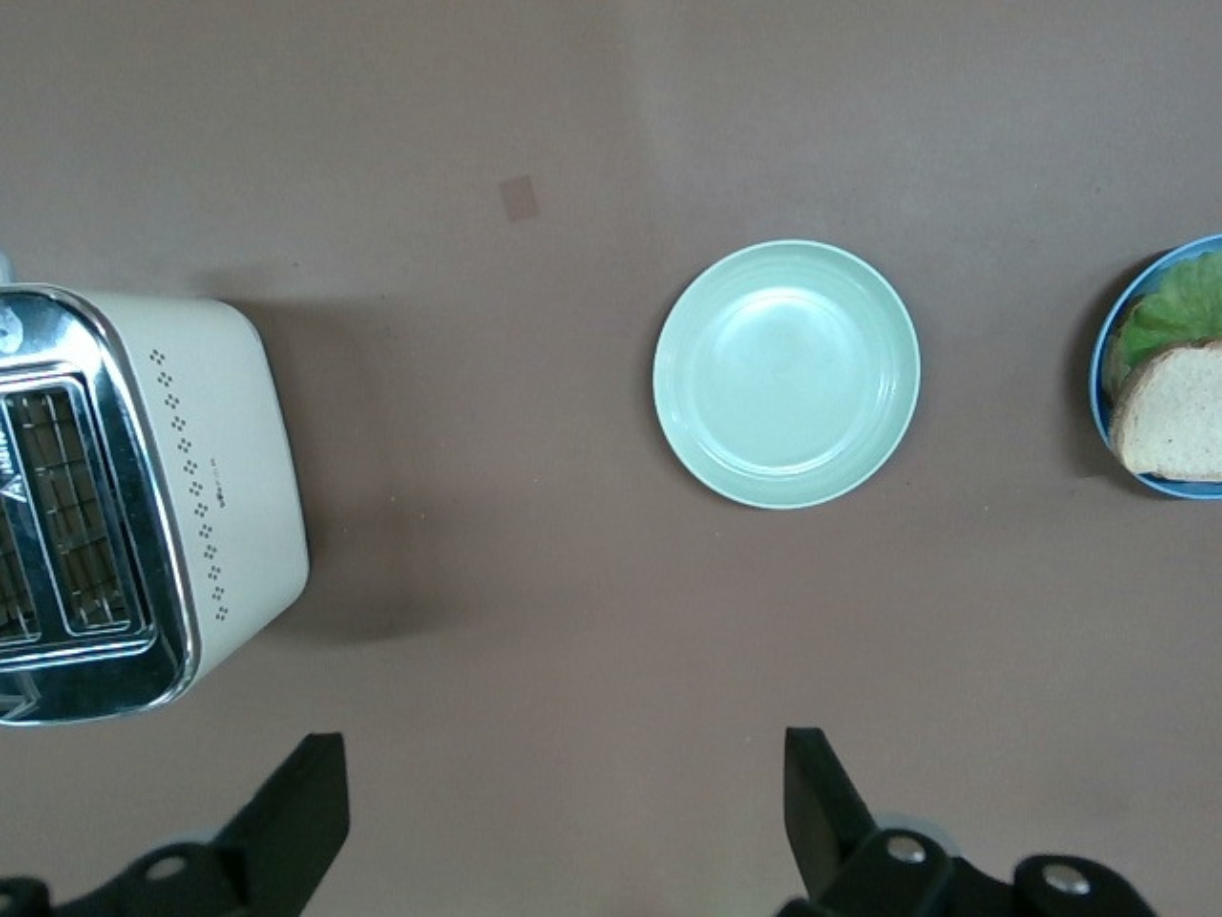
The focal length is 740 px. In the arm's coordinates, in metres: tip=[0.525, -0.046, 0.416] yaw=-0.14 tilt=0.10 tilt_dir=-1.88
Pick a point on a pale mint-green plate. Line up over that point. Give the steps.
Pale mint-green plate: pixel (787, 363)
Going straight down, the gripper lands at: (613, 443)
Offset right in the picture ≈ 0.135 m
Offset up in the picture ≈ 0.059 m
Picture right, in the arm's axes = (cos(yaw), sin(yaw)) = (cos(-0.14), sin(-0.14)) = (0.990, -0.140)
Picture up, in the arm's axes = (-sin(yaw), cos(yaw)) = (0.140, 0.990)
Move = offset right × picture right + offset up × picture up = 0.135 × (0.990, -0.140) + 0.059 × (0.140, 0.990) = (0.142, 0.040) m
New position = tip + move = (0.525, -0.046) + (0.142, 0.040) = (0.667, -0.006) m
Length of the move = √(0.142² + 0.040²) = 0.148 m
Lined up already (within 0.02 m)? 0.148 ≥ 0.02, so no
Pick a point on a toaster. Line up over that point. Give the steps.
Toaster: pixel (155, 533)
Going straight down, the gripper lands at: (613, 443)
Offset right in the picture ≈ -0.253 m
Offset up in the picture ≈ -0.016 m
Picture right, in the arm's axes = (cos(yaw), sin(yaw)) = (cos(-0.14), sin(-0.14)) = (0.990, -0.140)
Picture up, in the arm's axes = (-sin(yaw), cos(yaw)) = (0.140, 0.990)
Move = offset right × picture right + offset up × picture up = -0.253 × (0.990, -0.140) + (-0.016) × (0.140, 0.990) = (-0.253, 0.020) m
New position = tip + move = (0.525, -0.046) + (-0.253, 0.020) = (0.272, -0.026) m
Length of the move = √((-0.253)² + 0.020²) = 0.254 m
Lined up already (within 0.02 m)? 0.254 ≥ 0.02, so no
